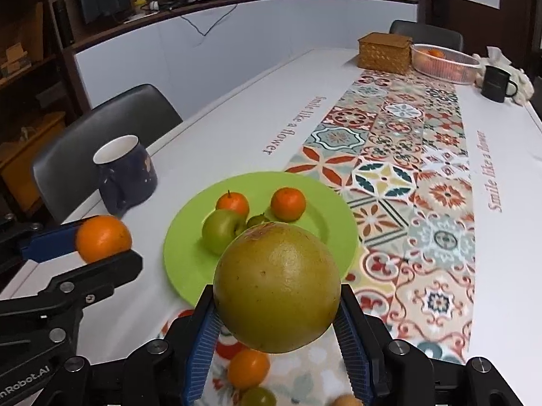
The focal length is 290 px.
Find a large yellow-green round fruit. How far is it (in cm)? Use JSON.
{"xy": [277, 285], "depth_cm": 8.8}
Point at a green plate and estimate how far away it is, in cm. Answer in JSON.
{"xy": [190, 266], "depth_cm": 30.4}
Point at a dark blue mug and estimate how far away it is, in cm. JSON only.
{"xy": [127, 170], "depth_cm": 36.9}
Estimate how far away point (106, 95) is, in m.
0.856
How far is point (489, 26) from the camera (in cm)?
141.5
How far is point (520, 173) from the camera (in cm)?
39.4
